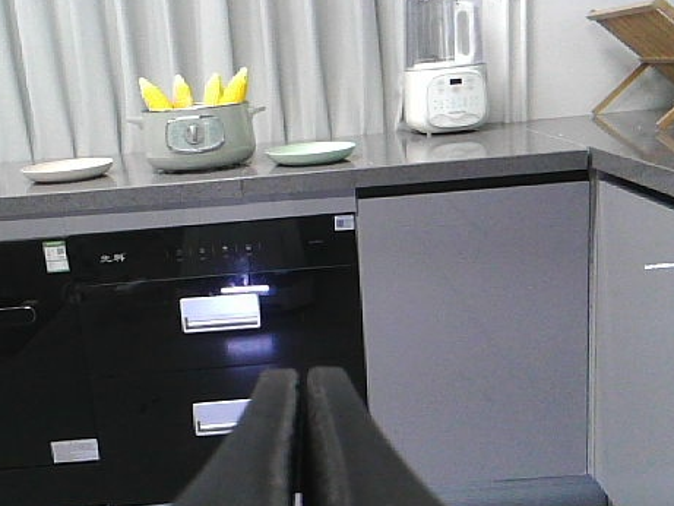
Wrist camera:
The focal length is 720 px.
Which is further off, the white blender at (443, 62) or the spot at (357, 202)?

The white blender at (443, 62), it's more distant.

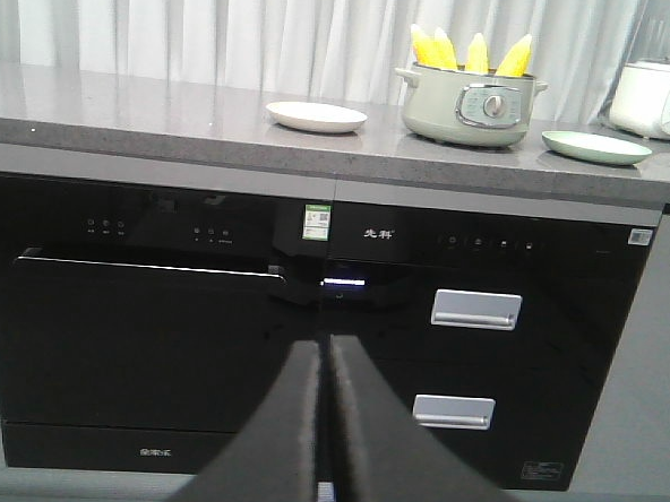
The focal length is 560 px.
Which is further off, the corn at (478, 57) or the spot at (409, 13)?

The spot at (409, 13), it's more distant.

